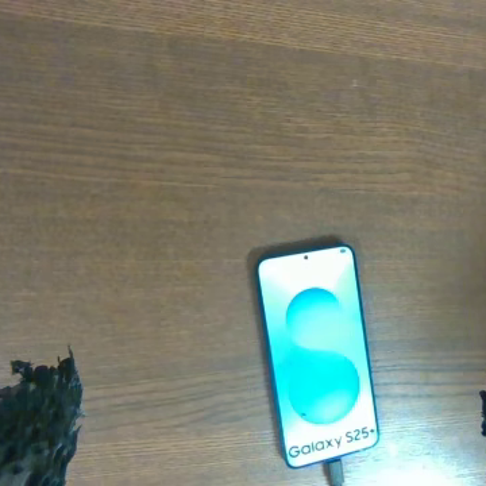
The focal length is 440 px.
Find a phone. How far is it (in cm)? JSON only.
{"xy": [307, 281], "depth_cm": 31.9}
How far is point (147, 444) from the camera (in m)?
0.30
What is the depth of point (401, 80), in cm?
34.8
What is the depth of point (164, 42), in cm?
30.3
